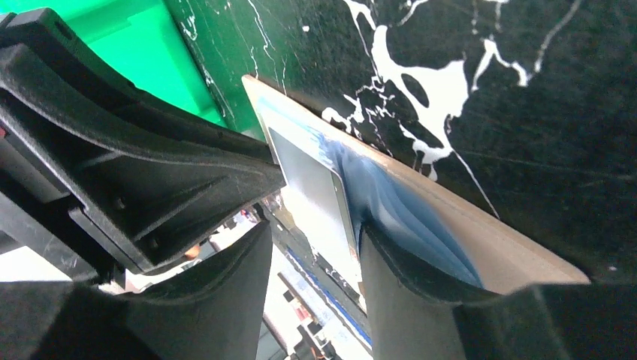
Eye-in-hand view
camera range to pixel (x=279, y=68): 13.2 cm
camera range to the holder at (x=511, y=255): 8.1 cm
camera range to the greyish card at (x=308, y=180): 15.8 cm
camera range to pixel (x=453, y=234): 9.4 cm
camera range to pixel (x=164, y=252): 15.7 cm
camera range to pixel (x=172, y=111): 15.6 cm
